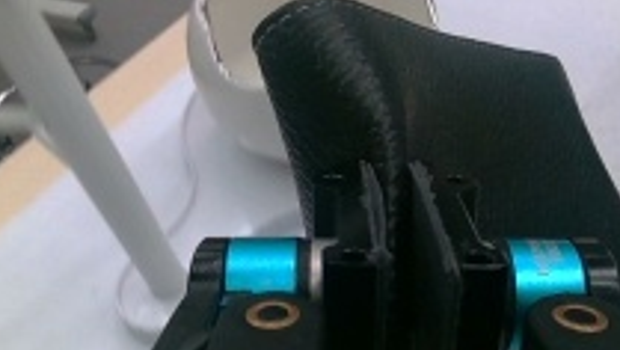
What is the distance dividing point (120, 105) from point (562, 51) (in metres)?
0.31

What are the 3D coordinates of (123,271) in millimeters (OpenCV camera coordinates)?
(-99, 51, 342)

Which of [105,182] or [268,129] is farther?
[268,129]

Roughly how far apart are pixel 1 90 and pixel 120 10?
1.250ft

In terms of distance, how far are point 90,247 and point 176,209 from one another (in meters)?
0.06

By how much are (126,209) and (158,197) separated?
0.10 metres

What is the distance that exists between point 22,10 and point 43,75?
2.4cm

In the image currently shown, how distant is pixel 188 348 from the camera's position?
77mm

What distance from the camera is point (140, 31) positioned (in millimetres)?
1701

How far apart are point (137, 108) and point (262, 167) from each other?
13.2cm

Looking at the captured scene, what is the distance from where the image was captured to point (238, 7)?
0.34 metres

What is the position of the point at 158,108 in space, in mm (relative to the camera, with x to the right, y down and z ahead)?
(-103, -45, 450)

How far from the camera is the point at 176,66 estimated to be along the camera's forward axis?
0.50 metres

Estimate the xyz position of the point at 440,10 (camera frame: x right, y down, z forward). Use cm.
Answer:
(9.7, -12.1, 47.8)

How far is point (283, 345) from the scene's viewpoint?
0.225ft

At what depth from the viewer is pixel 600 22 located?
1.439 feet

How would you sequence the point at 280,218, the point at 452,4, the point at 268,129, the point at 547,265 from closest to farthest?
1. the point at 547,265
2. the point at 268,129
3. the point at 280,218
4. the point at 452,4

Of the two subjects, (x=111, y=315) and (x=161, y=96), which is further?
(x=161, y=96)

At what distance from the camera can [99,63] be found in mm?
1633

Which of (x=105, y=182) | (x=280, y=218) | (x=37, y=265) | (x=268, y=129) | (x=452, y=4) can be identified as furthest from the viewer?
(x=452, y=4)

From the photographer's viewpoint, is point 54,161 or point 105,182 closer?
point 105,182

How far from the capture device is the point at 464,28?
18.12 inches

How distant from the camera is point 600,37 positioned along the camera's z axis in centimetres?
42.9
